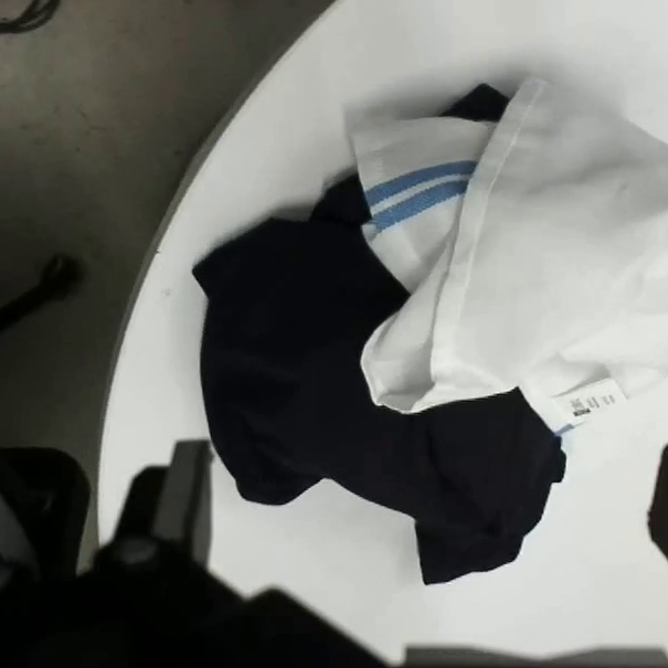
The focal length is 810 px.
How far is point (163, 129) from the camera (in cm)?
112.1
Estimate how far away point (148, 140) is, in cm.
112.2
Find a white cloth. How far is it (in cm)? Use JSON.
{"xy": [548, 309], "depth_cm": 39.8}
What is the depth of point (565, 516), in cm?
65.6
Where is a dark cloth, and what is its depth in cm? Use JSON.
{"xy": [459, 464], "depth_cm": 50.1}
